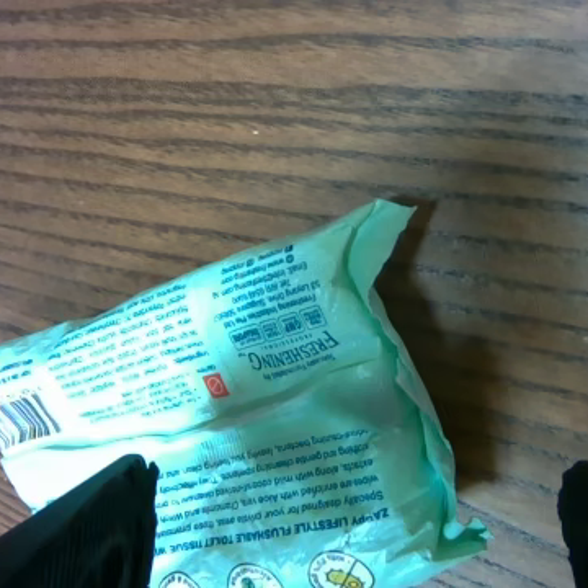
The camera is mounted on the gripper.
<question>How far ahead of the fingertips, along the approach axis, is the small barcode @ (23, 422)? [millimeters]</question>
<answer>Looks like 25 mm.</answer>
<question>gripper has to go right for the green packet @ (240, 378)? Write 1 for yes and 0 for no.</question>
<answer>0</answer>
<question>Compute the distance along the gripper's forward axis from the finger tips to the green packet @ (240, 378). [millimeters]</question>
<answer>The green packet @ (240, 378): 16 mm.</answer>
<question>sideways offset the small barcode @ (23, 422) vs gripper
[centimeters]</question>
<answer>8.0 cm left, more or less.</answer>
